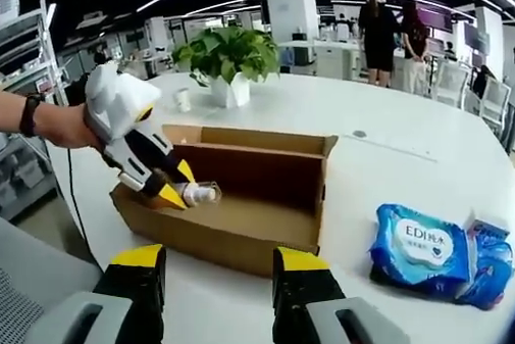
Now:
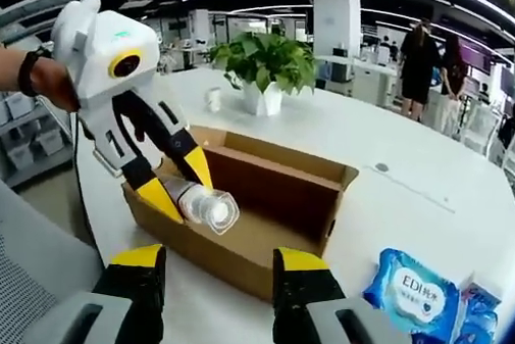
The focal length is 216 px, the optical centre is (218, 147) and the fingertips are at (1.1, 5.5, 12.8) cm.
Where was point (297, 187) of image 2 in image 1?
[279, 163]
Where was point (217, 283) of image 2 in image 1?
[215, 269]
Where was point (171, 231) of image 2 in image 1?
[167, 228]
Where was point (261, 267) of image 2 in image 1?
[260, 241]
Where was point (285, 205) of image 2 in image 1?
[271, 183]
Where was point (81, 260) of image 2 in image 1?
[80, 278]
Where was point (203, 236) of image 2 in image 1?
[200, 224]
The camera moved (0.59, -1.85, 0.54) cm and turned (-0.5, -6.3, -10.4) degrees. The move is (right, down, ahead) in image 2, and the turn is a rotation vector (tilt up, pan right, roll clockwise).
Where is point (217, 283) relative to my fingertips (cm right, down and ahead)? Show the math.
Match in image 1: (215, 269)
Lens distortion: too large to triangulate
Depth by eye ~ 24.8 cm
Right of the camera ~ -0.1 cm
Down from the camera ~ 18.1 cm
Offset = (right, down, depth) - fingertips = (-0.1, 18.1, 24.8) - (1.1, 5.5, 12.8) = (-1.2, 12.6, 12.0) cm
Would the fingertips close on that exact spot? no
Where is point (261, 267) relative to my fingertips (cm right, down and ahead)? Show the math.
Match in image 1: (260, 241)
Lens distortion: too large to triangulate
Depth by eye ~ 18.3 cm
Right of the camera ~ 4.2 cm
Down from the camera ~ 11.6 cm
Offset = (right, down, depth) - fingertips = (4.2, 11.6, 18.3) - (1.1, 5.5, 12.8) = (3.1, 6.1, 5.5) cm
Would the fingertips close on that exact spot? no
